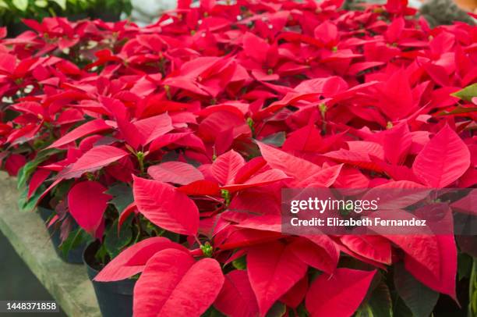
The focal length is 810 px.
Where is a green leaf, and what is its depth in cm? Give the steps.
Position in the image: (33, 166)
Edges: (16, 186), (51, 148)
Span in the image = √((51 − 16)² + (186 − 148)²) = 52 px
Actual span ≈ 9.1 cm
Depth = focal length × actual span ÷ span in the image = 810 × 9.1 ÷ 52 = 141.8 cm
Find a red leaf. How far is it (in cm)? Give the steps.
Position in the image: (136, 255)
Edges: (94, 279), (169, 240)
Span in the image = √((169 − 94)² + (279 − 240)²) = 85 px
Actual span ≈ 10.7 cm
Depth = focal length × actual span ÷ span in the image = 810 × 10.7 ÷ 85 = 102.0 cm
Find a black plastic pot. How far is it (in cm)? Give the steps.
Position in the image: (58, 240)
Edges: (38, 207), (78, 263)
Span in the image = √((78 − 38)² + (263 − 207)²) = 69 px
Actual span ≈ 14.6 cm
Depth = focal length × actual span ÷ span in the image = 810 × 14.6 ÷ 69 = 171.4 cm
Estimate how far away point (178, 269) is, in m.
0.98
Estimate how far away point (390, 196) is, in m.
1.03
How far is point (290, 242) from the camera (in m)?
1.02
